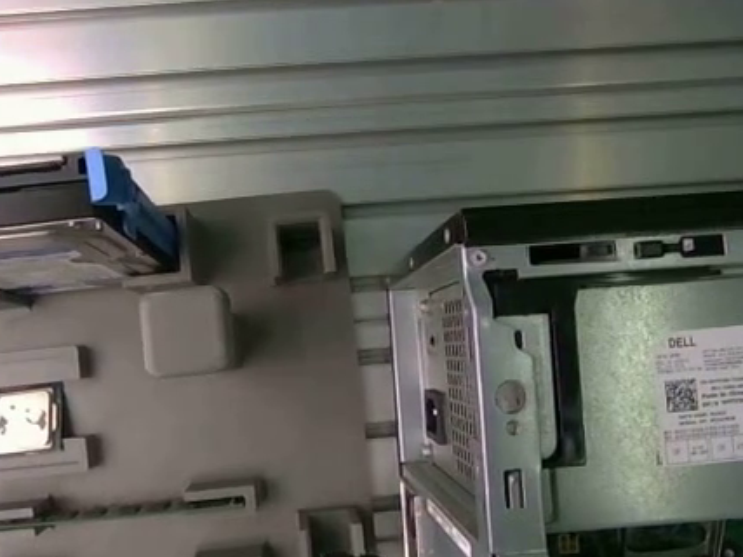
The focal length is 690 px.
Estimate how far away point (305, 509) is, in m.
0.365
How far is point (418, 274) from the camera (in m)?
0.296
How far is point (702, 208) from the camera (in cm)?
20.9
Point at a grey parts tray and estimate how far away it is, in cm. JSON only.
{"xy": [197, 486], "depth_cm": 35.6}
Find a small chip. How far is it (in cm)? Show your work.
Pixel: (23, 416)
Endpoints: (21, 391), (27, 452)
Apparent size = sqrt((27 - 21)**2 + (452 - 391)**2) = 61 px
Real size ~ 3.2 cm
Distance = focal length * real size / apparent size = 690 * 3.2 / 61 = 36.2 cm
